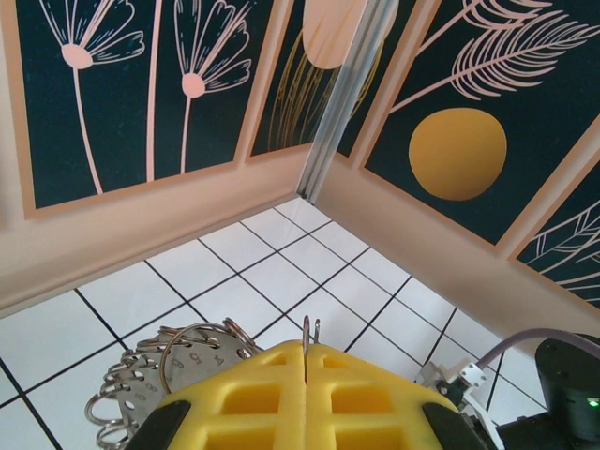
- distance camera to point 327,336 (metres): 0.54
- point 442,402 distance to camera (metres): 0.06
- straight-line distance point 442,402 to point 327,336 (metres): 0.50
